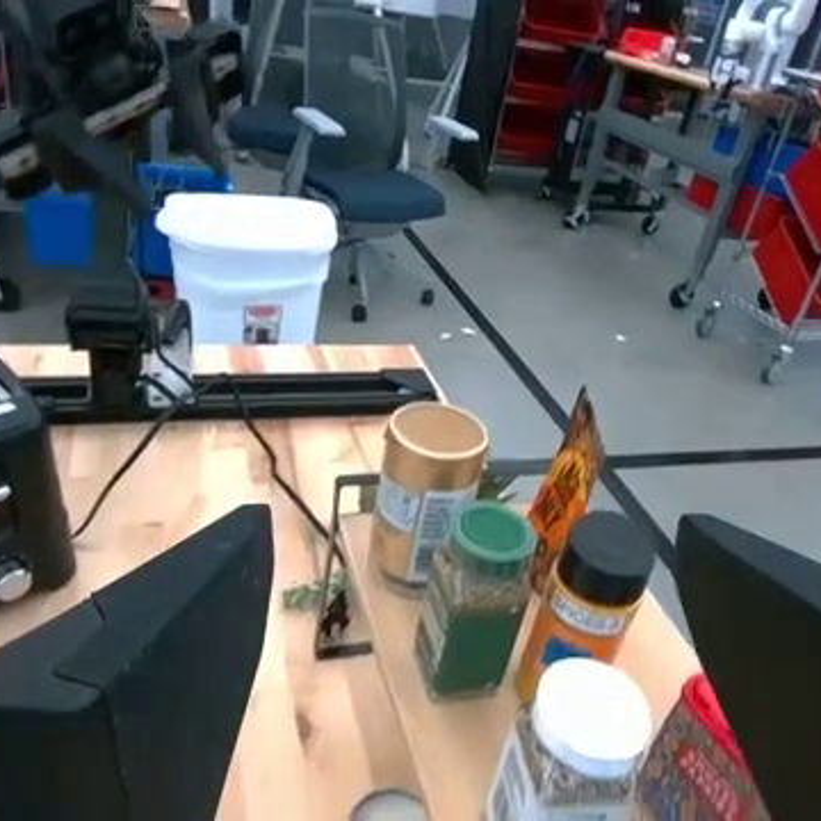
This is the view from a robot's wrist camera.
In the real world, how wide is the white lid seen at (591, 705) (millimeters)? Number only.
44
Now find how far the jar seen at (480, 591) is from the white lid seen at (591, 705). Report lengths in millimeters. Number only.
88
What's nearer the camera in this picture, the jar seen at (480, 591) or the white lid seen at (591, 705)?
white lid
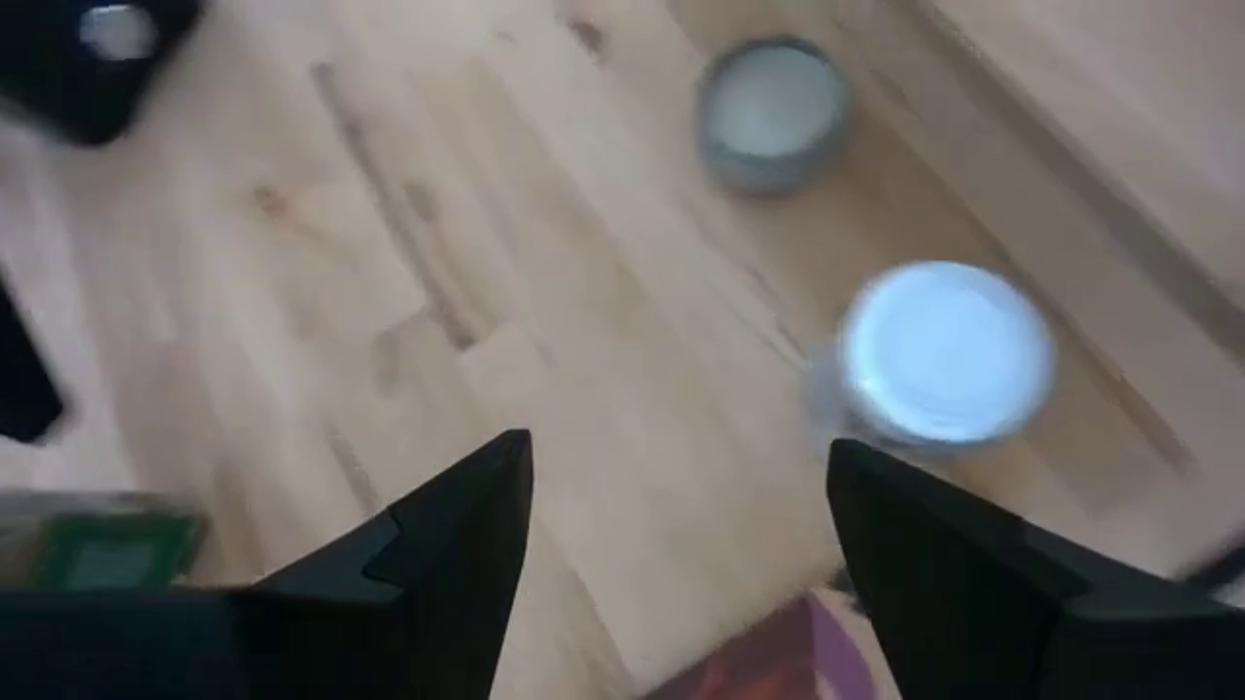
In the real world, how wide is the small bowl seen at (763, 144) (millimeters)? Number only.
60
Now find how far the white-lidded jar seen at (930, 380) is from the small bowl seen at (763, 144). Report lengths in millimeters. Number only.
138
What's nearer the camera in this picture, the small bowl seen at (763, 144) or the white-lidded jar seen at (930, 380)?
white-lidded jar
